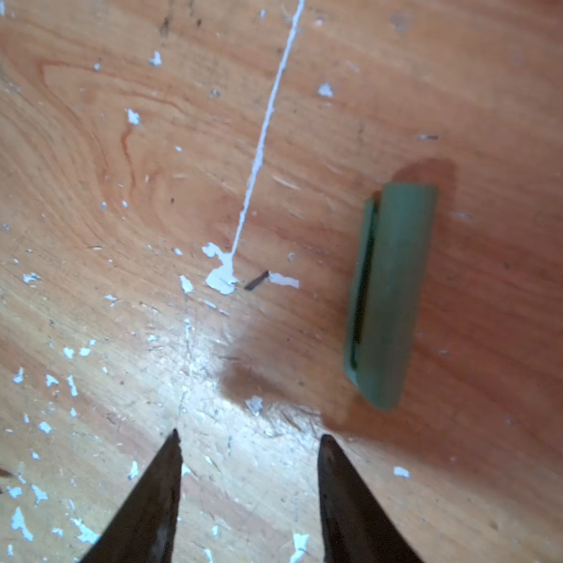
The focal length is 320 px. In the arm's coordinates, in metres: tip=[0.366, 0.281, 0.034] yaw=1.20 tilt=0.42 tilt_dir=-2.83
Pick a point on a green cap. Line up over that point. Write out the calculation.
Green cap: pixel (387, 292)
Spot straight below the gripper: (265, 421)
Offset right in the image: about 0.035 m
Offset up in the image: about 0.048 m
Image right, in the arm's axes = (cos(yaw), sin(yaw)) = (cos(1.20), sin(1.20)) = (0.362, 0.932)
Image up, in the arm's axes = (-sin(yaw), cos(yaw)) = (-0.932, 0.362)
Move = offset right * image right + offset up * image up = 0.035 * (0.362, 0.932) + 0.048 * (-0.932, 0.362) = (-0.032, 0.050) m
Target = tip + move = (0.366, 0.281) + (-0.032, 0.050) = (0.334, 0.331) m
Distance to move = sqrt((-0.032)^2 + 0.050^2) = 0.059 m
Lined up already (within 0.02 m)? 0.059 >= 0.02, so no
